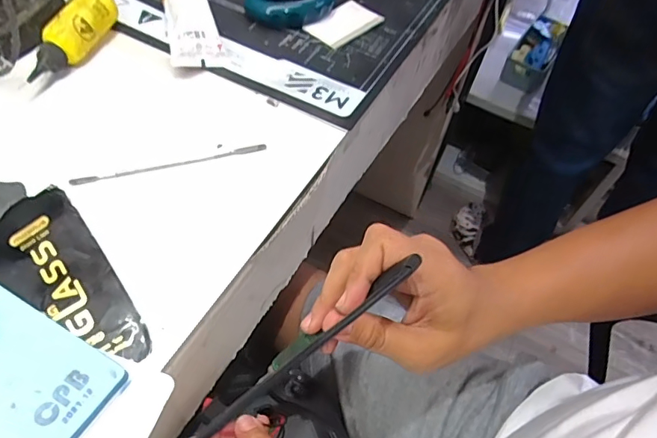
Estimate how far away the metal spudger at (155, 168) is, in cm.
39.8
